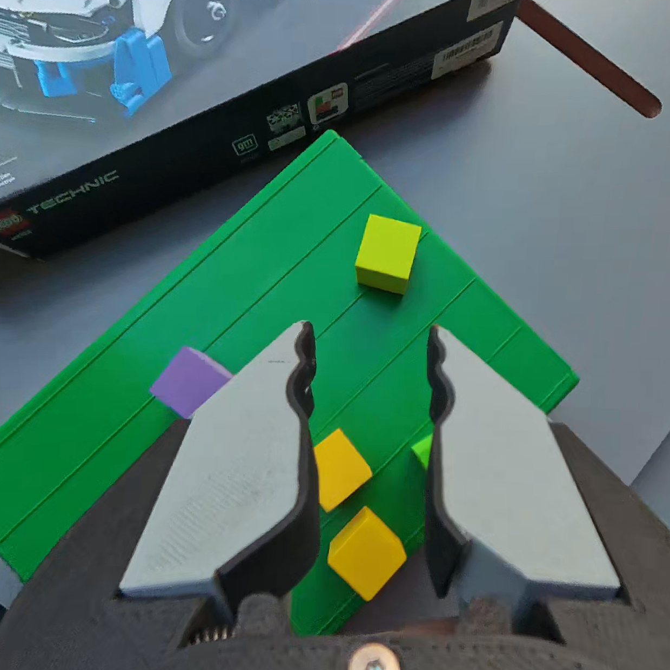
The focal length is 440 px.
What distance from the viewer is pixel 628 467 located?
0.30 m

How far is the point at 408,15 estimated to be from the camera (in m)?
0.28

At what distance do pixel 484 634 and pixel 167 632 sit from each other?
4.1 centimetres

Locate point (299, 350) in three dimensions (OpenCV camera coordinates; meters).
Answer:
(-0.009, 0.005, 0.120)

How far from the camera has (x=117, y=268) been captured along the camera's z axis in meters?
0.34

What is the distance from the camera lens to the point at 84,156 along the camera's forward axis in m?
0.28

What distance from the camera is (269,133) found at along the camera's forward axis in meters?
0.32

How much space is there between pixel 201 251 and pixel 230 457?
0.17 metres

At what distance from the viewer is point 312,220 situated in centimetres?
23.3

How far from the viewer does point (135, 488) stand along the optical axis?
0.08 metres

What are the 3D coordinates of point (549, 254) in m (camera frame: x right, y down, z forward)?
(0.167, -0.061, 0.329)

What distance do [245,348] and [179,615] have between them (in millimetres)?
169

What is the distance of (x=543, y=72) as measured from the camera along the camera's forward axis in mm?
353

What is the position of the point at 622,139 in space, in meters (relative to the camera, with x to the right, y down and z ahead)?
(0.228, -0.153, 0.340)

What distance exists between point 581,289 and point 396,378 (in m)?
0.20

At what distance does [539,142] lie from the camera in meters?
0.34
